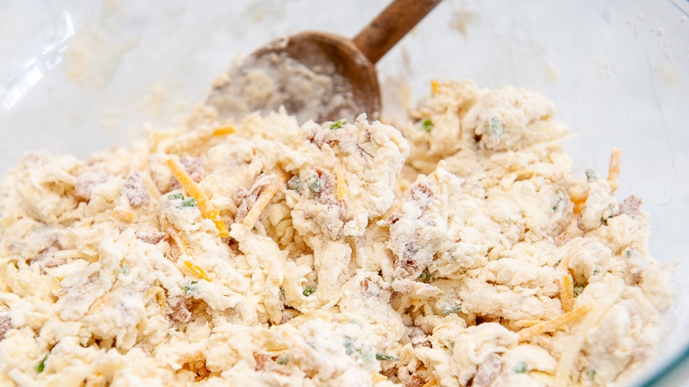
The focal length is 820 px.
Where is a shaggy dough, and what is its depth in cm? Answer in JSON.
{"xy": [310, 292], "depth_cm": 25.4}
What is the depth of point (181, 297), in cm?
24.1
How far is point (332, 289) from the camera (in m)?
0.250
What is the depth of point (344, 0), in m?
0.346
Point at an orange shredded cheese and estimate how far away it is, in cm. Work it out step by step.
Position in the image: (197, 196)
Endpoints: (169, 159), (227, 236)
Span in the image = sqrt((227 - 169)^2 + (236 - 159)^2) = 96 px
Physical span ≈ 3.1 cm
Distance = focal length * physical span / span in the image = 820 * 3.1 / 96 = 26.5 cm
